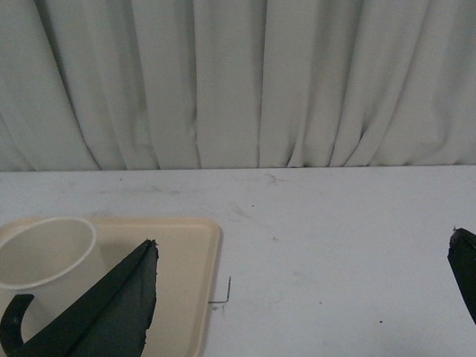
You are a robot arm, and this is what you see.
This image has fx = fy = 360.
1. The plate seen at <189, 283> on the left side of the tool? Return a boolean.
true
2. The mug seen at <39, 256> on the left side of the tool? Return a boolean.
true
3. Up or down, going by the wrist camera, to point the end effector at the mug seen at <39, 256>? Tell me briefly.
Nudge it down.
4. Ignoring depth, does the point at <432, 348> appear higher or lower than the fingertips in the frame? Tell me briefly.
In the frame, the point at <432, 348> appears lower than the fingertips.
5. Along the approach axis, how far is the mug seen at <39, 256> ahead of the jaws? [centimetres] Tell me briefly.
It's 19.0 centimetres.
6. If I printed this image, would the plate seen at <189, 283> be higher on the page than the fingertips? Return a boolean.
False.
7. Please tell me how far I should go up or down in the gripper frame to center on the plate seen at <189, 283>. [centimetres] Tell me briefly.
Just 26.0 centimetres down.
